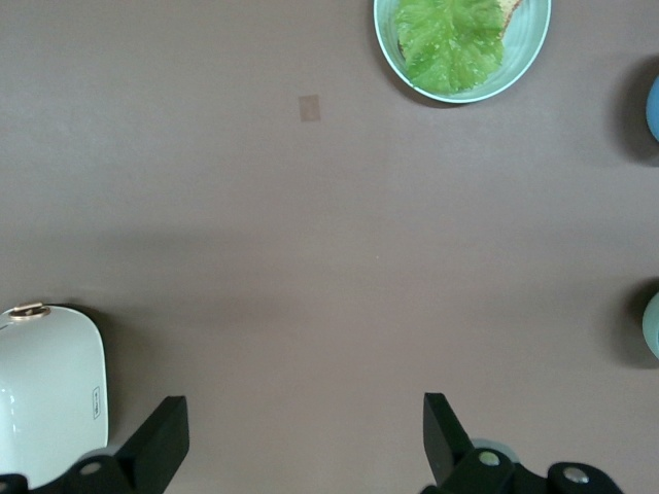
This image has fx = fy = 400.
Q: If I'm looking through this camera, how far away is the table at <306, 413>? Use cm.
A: 55.3 cm
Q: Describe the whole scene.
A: A plain greyish surface is seen from above, with a pale green dish holding a lettuce leaf and what looks like bread at the top. A glossy white object sits at the left, and a blue item and a pale green item are cut off at the right edge. Black gripper fingers reach in from the bottom.
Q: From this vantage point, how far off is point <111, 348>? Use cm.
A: 52.8 cm
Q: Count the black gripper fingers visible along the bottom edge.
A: Two.
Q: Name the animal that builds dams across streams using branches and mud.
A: The beaver.
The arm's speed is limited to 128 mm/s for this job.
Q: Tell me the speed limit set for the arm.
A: The arm's speed limit is 128 mm/s.
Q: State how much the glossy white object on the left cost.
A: Can't tell from the photo.
